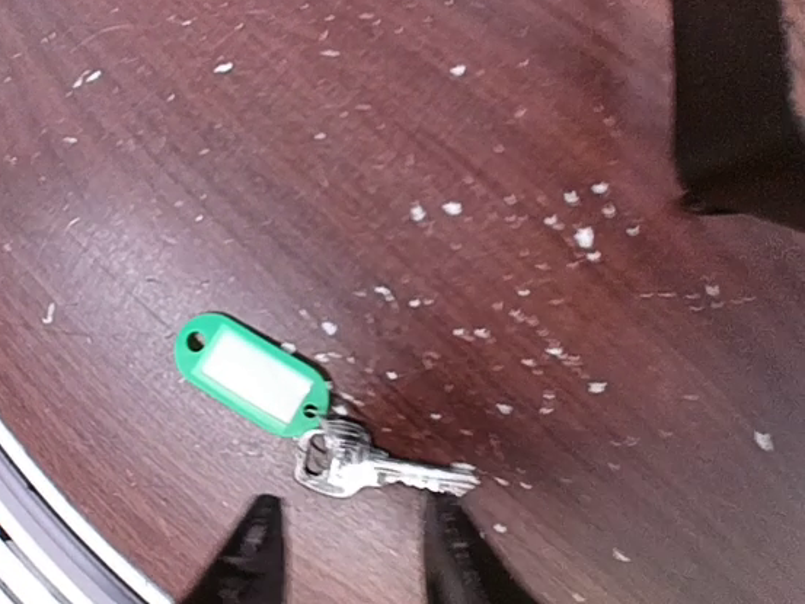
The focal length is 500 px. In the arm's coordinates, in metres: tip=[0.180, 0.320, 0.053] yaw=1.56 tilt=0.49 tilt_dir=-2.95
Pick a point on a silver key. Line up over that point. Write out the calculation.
Silver key: pixel (354, 466)
Where the gripper would land: (368, 451)
Offset right in the picture ≈ -0.004 m
Offset up in the picture ≈ -0.005 m
Picture right, in the arm's axes = (cos(yaw), sin(yaw)) = (cos(1.56), sin(1.56)) = (0.011, 1.000)
Picture up, in the arm's axes = (-sin(yaw), cos(yaw)) = (-1.000, 0.011)
Move = offset right × picture right + offset up × picture up = -0.004 × (0.011, 1.000) + (-0.005) × (-1.000, 0.011) = (0.005, -0.004) m
New position = tip + move = (0.180, 0.320) + (0.005, -0.004) = (0.185, 0.316) m
Length of the move = √(0.005² + (-0.004)²) = 0.006 m
Lined up before the move (within 0.02 m)? 0.006 < 0.02, so yes
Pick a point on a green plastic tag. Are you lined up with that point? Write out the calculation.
Green plastic tag: pixel (227, 360)
Where the gripper would land: (368, 451)
Offset right in the picture ≈ -0.039 m
Offset up in the picture ≈ 0.027 m
Picture right, in the arm's axes = (cos(yaw), sin(yaw)) = (cos(1.56), sin(1.56)) = (0.011, 1.000)
Picture up, in the arm's axes = (-sin(yaw), cos(yaw)) = (-1.000, 0.011)
Move = offset right × picture right + offset up × picture up = -0.039 × (0.011, 1.000) + 0.027 × (-1.000, 0.011) = (-0.027, -0.039) m
New position = tip + move = (0.180, 0.320) + (-0.027, -0.039) = (0.153, 0.281) m
Length of the move = √((-0.027)² + (-0.039)²) = 0.047 m
Lined up (within 0.02 m)? 0.047 ≥ 0.02, so no
